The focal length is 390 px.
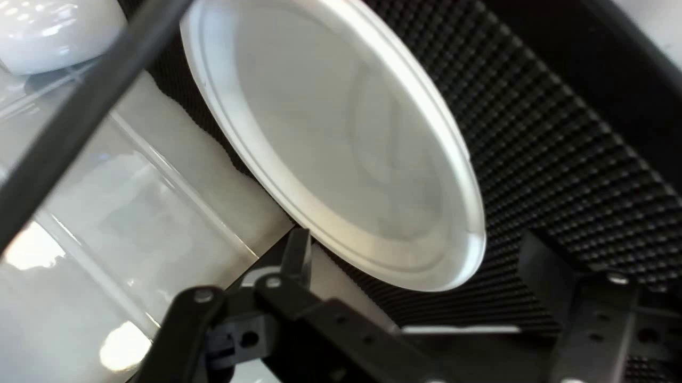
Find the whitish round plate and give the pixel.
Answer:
(330, 123)

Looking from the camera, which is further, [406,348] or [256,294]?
[256,294]

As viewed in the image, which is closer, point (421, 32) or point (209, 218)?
point (421, 32)

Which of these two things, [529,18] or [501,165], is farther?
[501,165]

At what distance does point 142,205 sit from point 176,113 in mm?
100

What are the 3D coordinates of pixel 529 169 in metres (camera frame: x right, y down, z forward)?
(0.071, -0.009, 0.150)

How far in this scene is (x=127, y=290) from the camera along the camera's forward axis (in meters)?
0.345

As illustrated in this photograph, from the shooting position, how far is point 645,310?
0.112 m

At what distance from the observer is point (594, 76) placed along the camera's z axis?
0.112 meters

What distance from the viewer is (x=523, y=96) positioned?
0.431 ft

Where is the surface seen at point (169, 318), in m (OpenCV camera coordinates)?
(-0.044, 0.031, 0.098)

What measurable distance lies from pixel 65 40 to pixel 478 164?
358mm

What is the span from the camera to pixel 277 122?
25.1 cm

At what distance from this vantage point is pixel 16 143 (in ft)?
1.141

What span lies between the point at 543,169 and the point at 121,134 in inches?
14.72

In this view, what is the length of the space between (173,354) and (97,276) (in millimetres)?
313

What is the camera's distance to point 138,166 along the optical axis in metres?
0.375

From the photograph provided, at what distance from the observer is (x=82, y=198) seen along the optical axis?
1.159 feet
